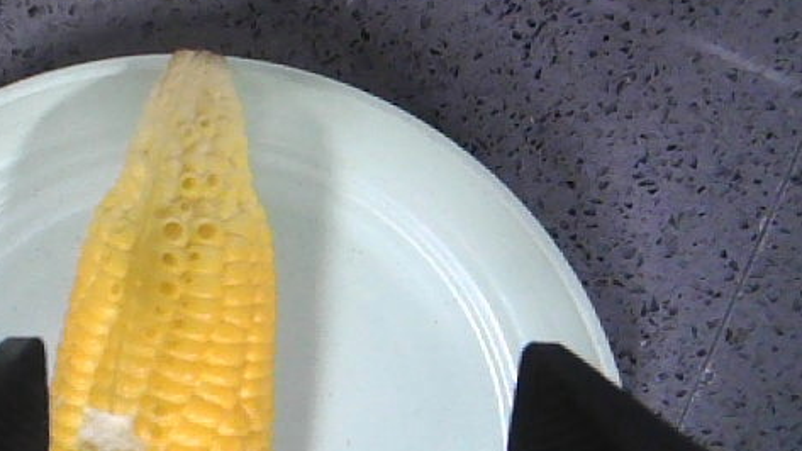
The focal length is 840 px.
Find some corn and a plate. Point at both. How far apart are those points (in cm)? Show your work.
Corn: pixel (178, 322), depth ~ 14.6 cm
Plate: pixel (424, 322), depth ~ 19.0 cm
Offset in the image plane ~ 5.0 cm
Depth offset = 19.0 - 14.6 = 4.4 cm
Distance = sqrt(offset in the image plane**2 + depth offset**2) = sqrt(5.0**2 + 4.4**2) = 6.7 cm
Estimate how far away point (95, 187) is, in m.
0.183
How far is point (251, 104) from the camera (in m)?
0.170
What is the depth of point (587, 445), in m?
0.096
